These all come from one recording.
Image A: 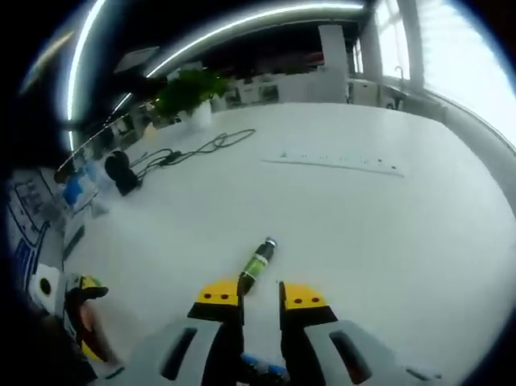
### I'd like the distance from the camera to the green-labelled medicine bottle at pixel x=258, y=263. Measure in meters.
0.168

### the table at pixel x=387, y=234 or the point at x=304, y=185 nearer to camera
table at pixel x=387, y=234

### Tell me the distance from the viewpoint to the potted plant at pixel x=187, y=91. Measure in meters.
0.534

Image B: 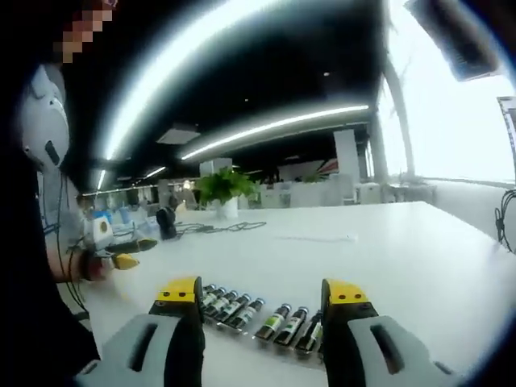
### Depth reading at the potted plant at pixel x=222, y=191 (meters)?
0.976

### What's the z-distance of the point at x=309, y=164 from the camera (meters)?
4.771

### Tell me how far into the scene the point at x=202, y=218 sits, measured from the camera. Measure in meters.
1.144

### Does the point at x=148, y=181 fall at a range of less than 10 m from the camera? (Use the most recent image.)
yes

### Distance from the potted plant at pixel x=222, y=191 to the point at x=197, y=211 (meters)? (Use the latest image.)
0.741

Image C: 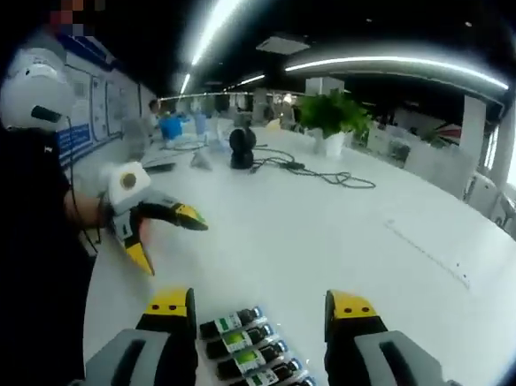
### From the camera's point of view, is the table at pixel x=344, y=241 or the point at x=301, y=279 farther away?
table at pixel x=344, y=241

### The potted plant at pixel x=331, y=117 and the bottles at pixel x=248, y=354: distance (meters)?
0.805

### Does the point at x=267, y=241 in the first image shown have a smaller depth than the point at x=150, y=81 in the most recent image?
yes

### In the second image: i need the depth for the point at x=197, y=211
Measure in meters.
1.569

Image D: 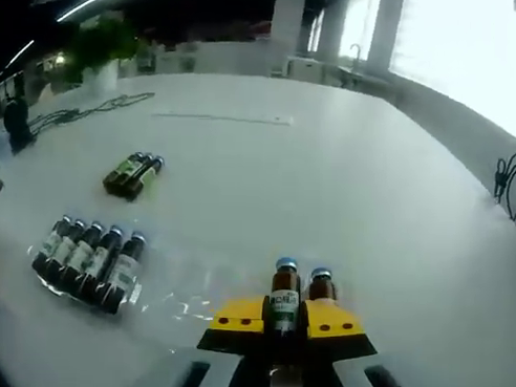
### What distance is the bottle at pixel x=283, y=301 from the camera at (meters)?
0.101

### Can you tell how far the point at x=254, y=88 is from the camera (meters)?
0.659

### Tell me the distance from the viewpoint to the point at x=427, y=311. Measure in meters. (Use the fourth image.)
0.121

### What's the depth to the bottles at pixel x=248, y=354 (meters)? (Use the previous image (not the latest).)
0.126

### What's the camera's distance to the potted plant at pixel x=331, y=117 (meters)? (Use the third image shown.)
0.698

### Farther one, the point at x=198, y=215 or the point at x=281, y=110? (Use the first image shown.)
point at x=281, y=110

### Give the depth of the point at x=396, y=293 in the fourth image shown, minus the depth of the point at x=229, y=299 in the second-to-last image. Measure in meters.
-0.064

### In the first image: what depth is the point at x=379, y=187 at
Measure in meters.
0.236

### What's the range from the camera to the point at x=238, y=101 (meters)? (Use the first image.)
3.780

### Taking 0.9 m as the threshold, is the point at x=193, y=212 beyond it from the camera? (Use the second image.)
yes

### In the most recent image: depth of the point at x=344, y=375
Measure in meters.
0.047

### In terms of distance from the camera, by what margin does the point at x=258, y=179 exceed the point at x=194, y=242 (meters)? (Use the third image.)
0.263

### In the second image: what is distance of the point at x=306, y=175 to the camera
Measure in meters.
4.795

